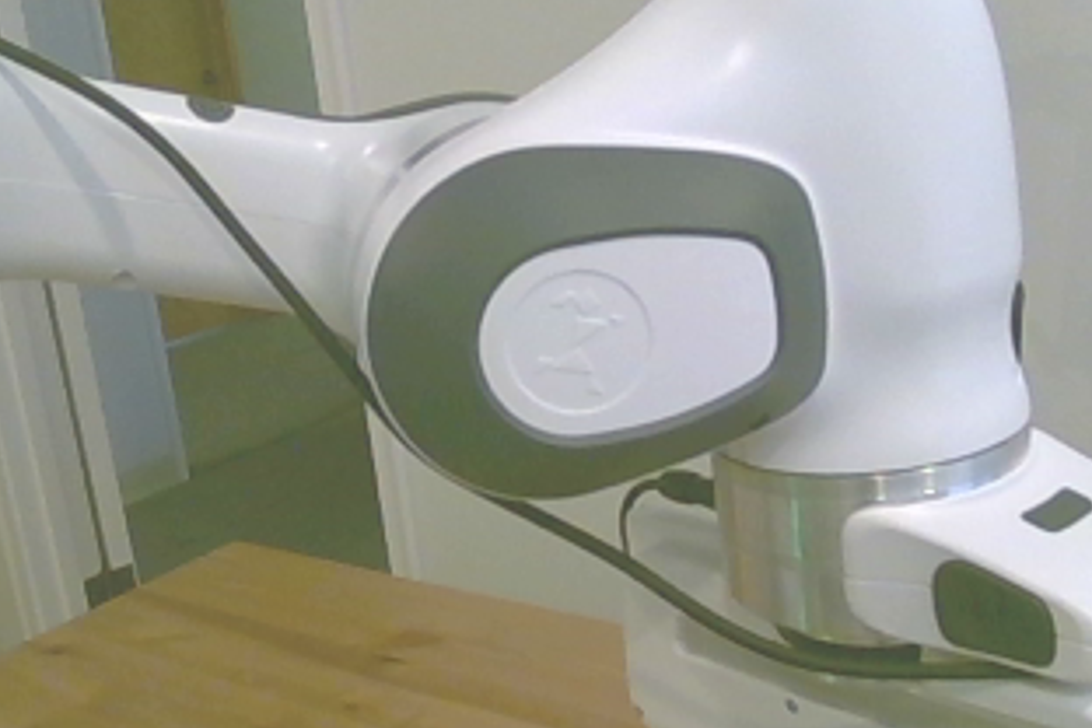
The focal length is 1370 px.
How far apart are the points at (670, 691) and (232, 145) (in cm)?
22.8
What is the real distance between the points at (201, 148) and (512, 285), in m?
0.14
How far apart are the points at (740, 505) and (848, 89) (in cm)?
11.4
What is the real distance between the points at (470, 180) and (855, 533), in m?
0.13
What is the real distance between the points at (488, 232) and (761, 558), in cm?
12.6
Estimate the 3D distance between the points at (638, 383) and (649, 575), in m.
0.15
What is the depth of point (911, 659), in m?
0.37
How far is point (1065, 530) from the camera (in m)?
0.33
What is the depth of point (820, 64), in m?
0.32
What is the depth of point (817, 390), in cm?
33.8
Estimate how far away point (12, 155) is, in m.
0.39
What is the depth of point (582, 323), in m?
0.31
